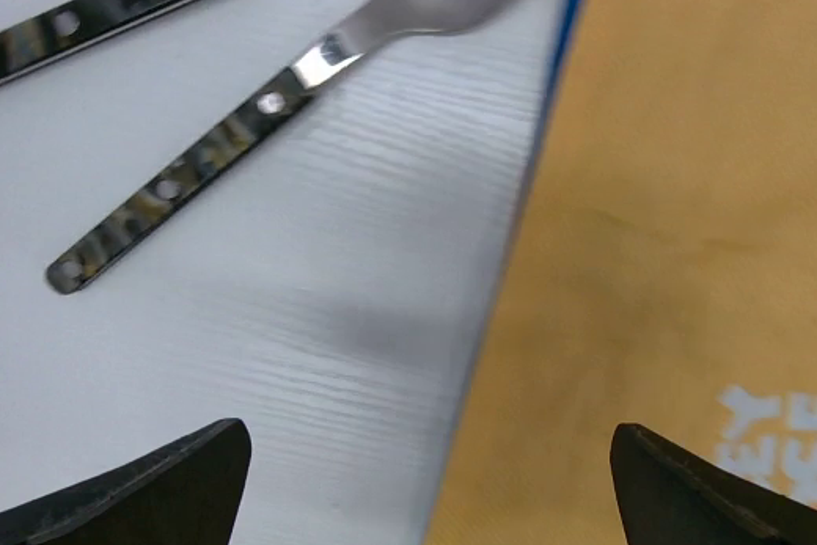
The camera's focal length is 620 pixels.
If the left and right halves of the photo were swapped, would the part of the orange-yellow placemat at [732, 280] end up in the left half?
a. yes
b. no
a.
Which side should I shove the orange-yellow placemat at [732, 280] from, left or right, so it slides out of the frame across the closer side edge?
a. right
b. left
b.
